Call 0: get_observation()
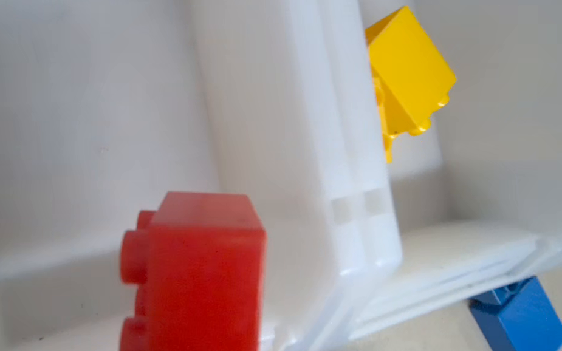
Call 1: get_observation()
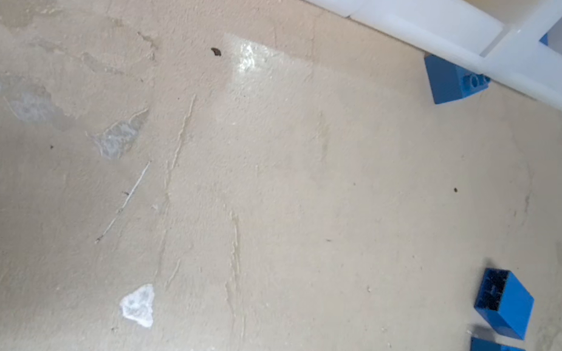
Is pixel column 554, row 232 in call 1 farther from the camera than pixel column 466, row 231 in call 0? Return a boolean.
true
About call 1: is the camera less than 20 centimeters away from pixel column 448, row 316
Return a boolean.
false
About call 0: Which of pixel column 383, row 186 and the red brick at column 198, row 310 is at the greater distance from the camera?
pixel column 383, row 186
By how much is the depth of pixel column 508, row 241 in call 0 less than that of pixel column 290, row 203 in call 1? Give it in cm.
3.3 centimeters
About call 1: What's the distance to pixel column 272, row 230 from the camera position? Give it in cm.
21.8 centimeters
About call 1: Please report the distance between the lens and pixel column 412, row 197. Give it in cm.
29.1 centimeters
